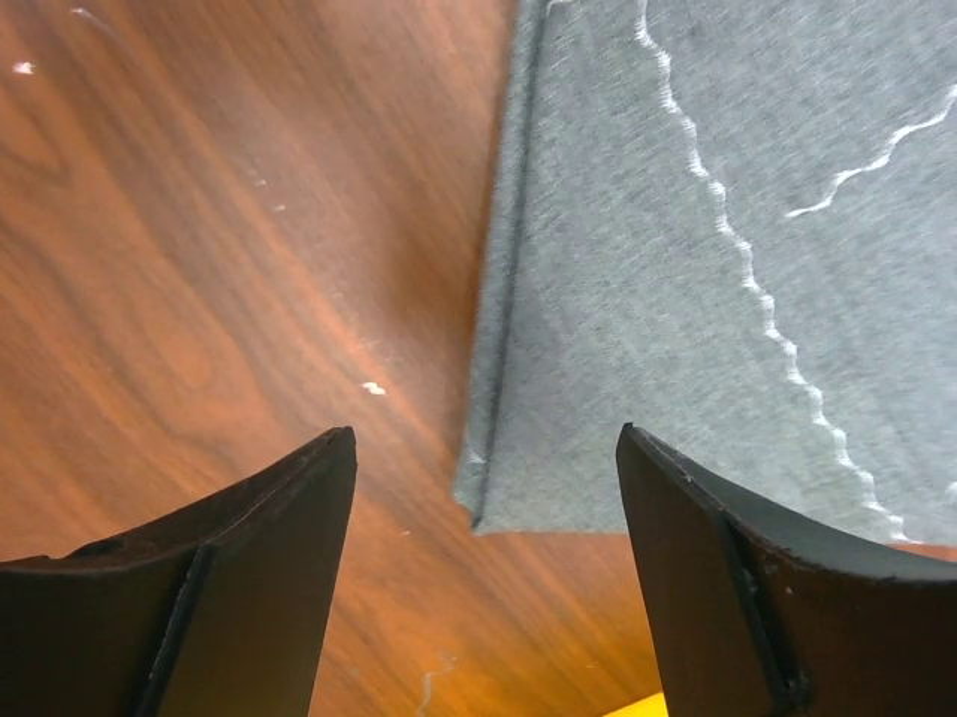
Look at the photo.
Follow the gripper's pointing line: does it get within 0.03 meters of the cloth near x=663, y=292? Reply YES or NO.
NO

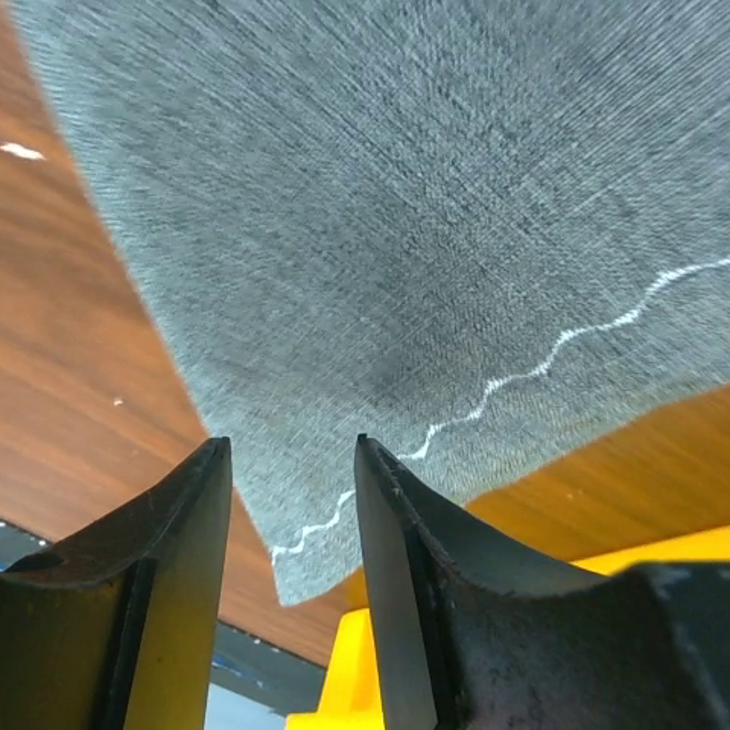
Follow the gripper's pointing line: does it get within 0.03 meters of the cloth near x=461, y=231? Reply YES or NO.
NO

